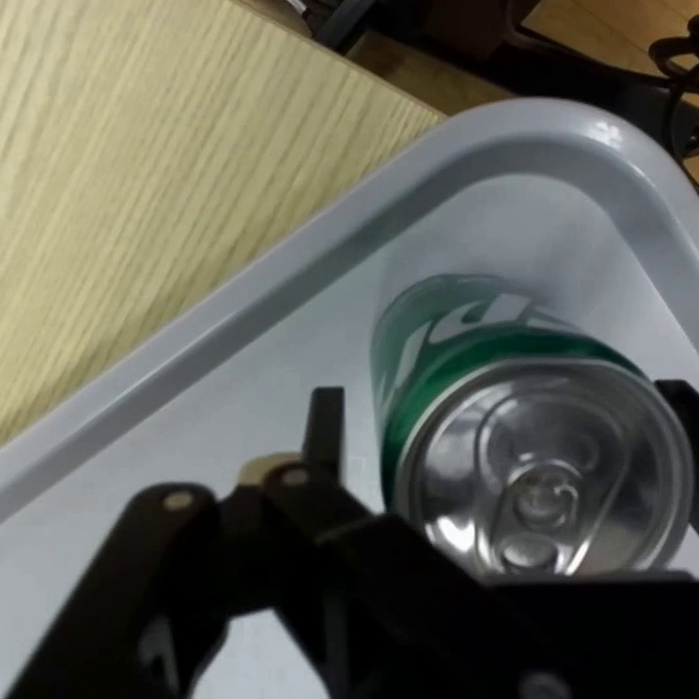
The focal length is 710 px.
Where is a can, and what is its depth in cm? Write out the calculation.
Position in the image: (537, 472)
Edge pixels: (380, 432), (673, 414)
Apparent size = sqrt((673 - 380)^2 + (432 - 414)^2) = 294 px
Real size ≈ 5.4 cm
Depth = focal length * real size / apparent size = 710 * 5.4 / 294 = 13.0 cm
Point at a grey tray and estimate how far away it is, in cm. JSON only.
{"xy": [537, 197], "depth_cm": 21.9}
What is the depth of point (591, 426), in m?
0.130
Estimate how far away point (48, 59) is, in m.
0.211
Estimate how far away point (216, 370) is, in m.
0.228
